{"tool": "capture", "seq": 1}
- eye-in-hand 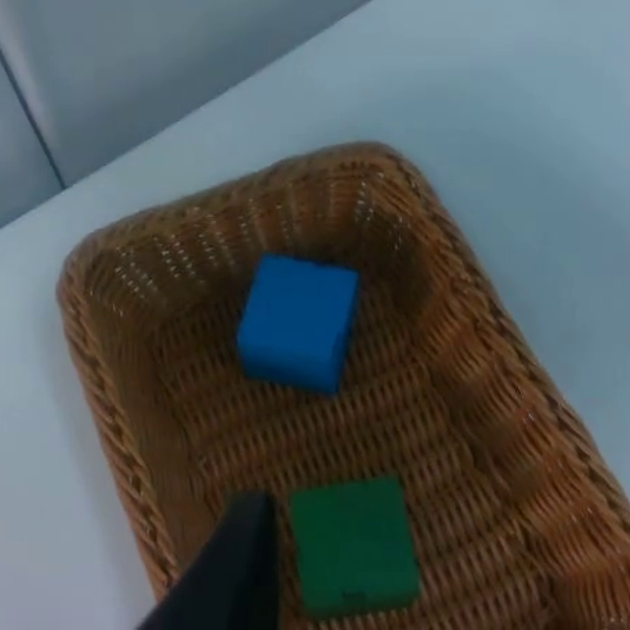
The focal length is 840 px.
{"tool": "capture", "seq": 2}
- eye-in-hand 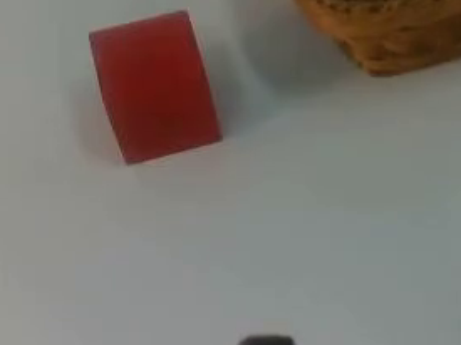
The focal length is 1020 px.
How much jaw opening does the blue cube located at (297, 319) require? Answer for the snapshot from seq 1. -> 5.2 cm
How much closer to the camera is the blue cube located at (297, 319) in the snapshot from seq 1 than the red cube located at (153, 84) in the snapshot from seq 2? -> 6.9 cm
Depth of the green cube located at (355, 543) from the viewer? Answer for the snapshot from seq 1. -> 35.8 cm
